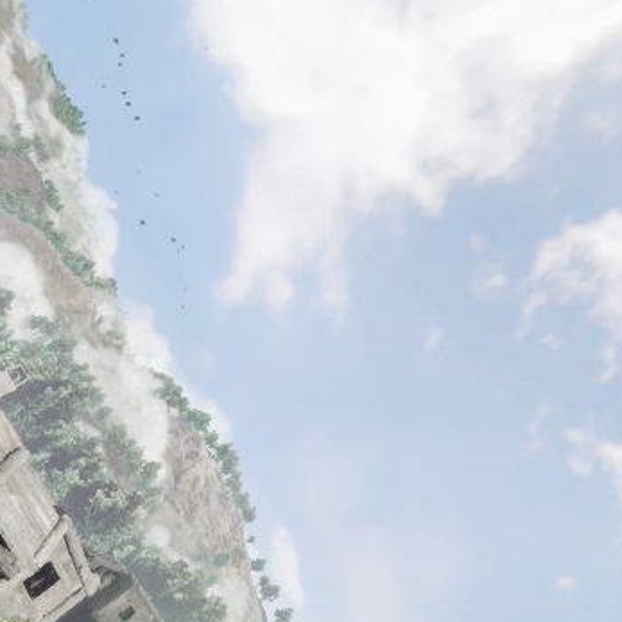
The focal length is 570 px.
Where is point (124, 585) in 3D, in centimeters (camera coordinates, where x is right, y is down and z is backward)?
(-1204, 1748, -3308)

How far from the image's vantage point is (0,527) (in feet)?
42.8

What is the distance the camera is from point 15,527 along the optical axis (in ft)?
44.7

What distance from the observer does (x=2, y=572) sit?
42.8ft

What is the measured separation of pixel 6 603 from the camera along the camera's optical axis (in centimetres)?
1491

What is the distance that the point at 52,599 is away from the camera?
1555 centimetres

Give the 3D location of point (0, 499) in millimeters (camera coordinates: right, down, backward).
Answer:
(-8249, 4977, -13771)

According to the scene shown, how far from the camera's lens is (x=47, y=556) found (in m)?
14.2

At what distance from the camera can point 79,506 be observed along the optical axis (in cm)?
7284

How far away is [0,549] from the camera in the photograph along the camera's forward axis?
43.3 feet

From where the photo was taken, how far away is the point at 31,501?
15054 millimetres
